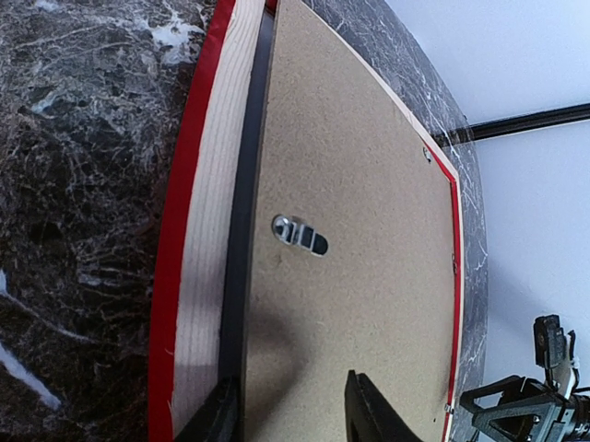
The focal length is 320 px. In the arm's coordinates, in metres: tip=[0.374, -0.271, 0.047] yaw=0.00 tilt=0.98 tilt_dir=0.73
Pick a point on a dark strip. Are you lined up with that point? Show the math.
Dark strip: pixel (234, 322)
Where the gripper would land, going straight down: (258, 378)
Error right in the picture ≈ -0.007 m
Error up in the picture ≈ 0.022 m
Picture right, in the arm's axes = (cos(yaw), sin(yaw)) = (cos(0.00), sin(0.00)) = (1.000, 0.000)
Picture up, in the arm's axes = (-sin(yaw), cos(yaw)) = (0.000, 1.000)
Move = error right * picture right + error up * picture up = -0.007 * (1.000, 0.000) + 0.022 * (0.000, 1.000) = (-0.007, 0.022) m
Target = tip + move = (0.374, -0.271) + (-0.007, 0.022) = (0.367, -0.249) m
Distance to move = sqrt((-0.007)^2 + 0.022^2) = 0.023 m
Lined up (within 0.02 m)? 0.023 >= 0.02, so no
